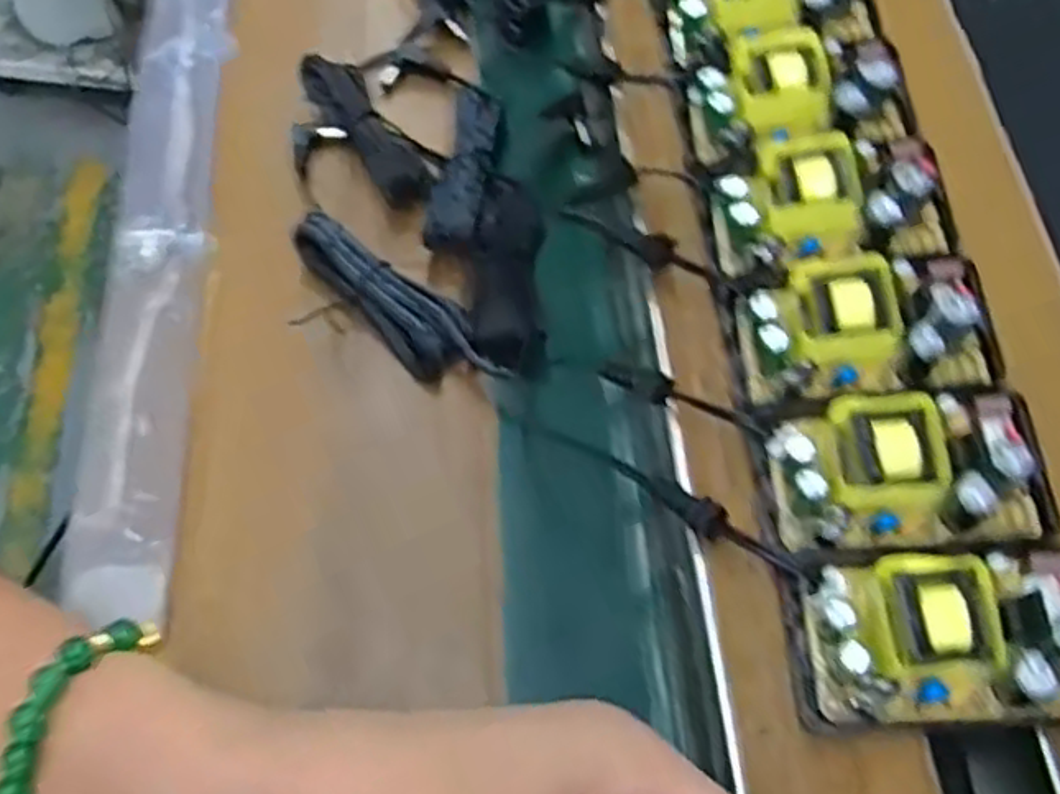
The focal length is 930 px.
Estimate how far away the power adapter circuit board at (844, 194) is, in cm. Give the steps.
Endpoints: (710, 209), (941, 187)
Actual size ≈ 6.9 cm
Size in the image = √((941 − 710)² + (209 − 187)²) = 232 px
Distance = focal length × actual size ÷ size in the image = 930 × 6.9 ÷ 232 = 27.7 cm
